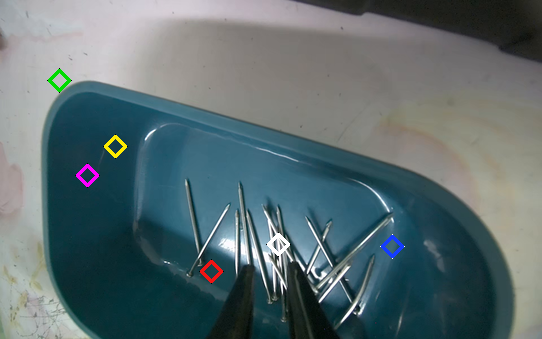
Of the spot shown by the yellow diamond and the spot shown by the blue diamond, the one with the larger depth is the spot shown by the yellow diamond.
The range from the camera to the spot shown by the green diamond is 20.5 cm.
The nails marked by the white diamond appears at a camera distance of 15.0 cm.
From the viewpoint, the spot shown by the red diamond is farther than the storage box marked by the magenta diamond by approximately 3.0 cm.
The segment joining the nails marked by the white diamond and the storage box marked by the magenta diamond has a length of 15.5 cm.
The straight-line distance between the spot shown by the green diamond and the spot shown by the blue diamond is 34.6 cm.
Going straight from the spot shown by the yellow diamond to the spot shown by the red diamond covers 12.9 cm.
